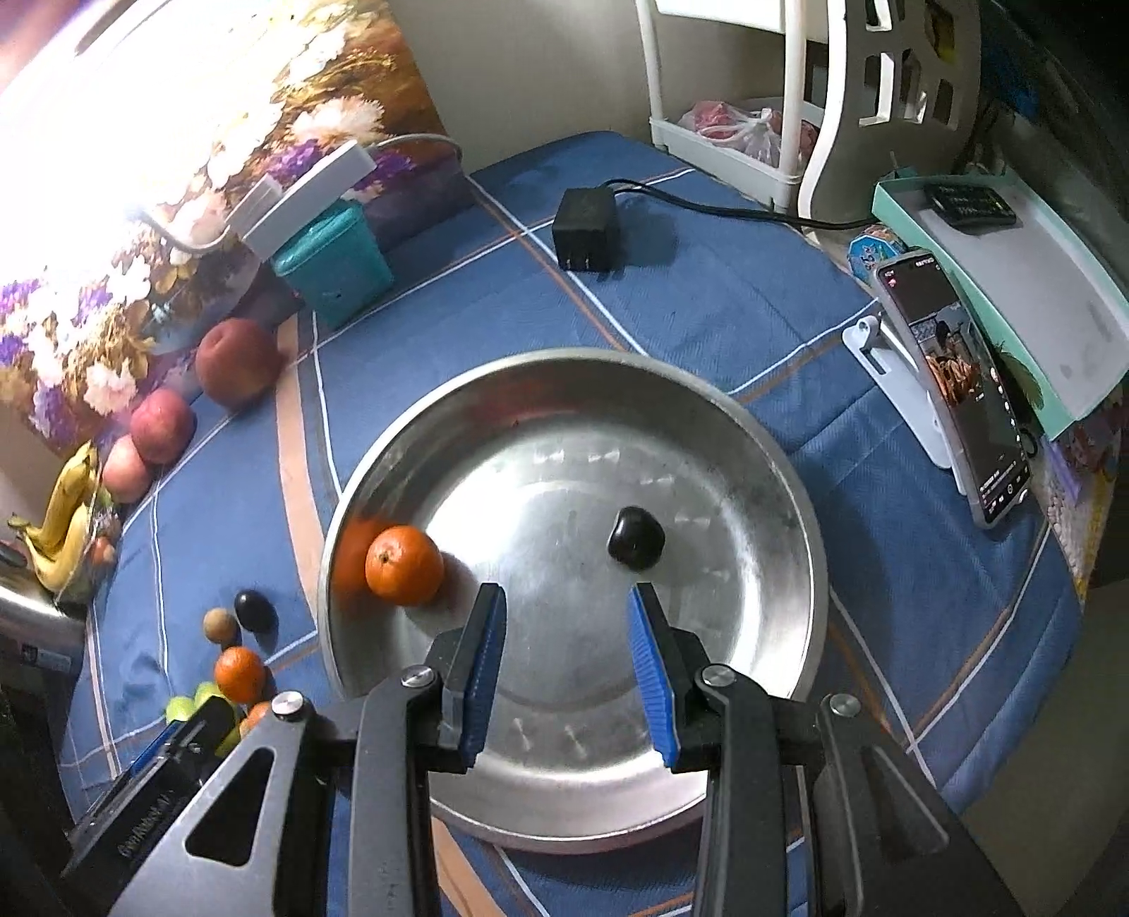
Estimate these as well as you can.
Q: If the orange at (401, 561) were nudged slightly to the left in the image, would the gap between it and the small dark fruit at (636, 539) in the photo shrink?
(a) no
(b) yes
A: a
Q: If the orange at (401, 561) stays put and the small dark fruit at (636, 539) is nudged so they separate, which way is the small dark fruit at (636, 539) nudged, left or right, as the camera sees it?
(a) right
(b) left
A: a
